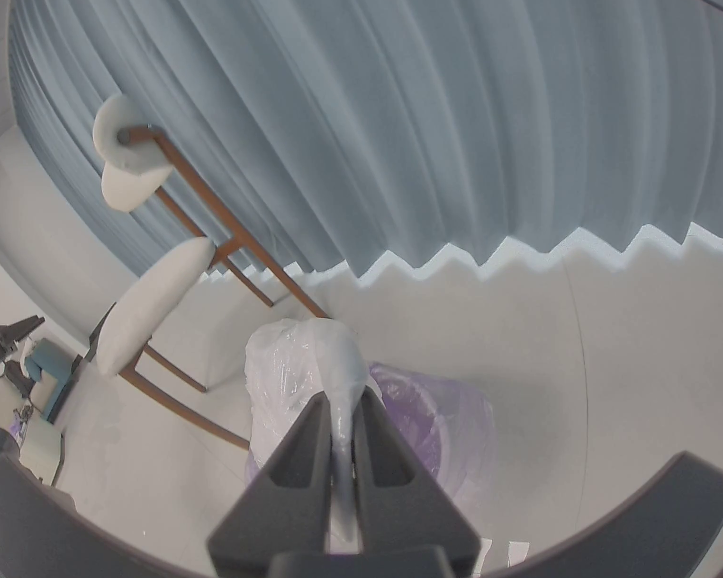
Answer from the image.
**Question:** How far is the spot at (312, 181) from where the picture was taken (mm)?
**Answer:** 606 millimeters

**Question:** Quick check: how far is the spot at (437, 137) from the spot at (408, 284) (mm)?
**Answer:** 424 millimeters

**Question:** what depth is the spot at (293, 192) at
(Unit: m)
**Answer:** 0.708 meters

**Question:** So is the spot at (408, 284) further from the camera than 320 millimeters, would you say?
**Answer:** yes

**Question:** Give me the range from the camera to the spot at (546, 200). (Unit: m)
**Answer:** 0.444 meters

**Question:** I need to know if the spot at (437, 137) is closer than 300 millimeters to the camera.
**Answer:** no

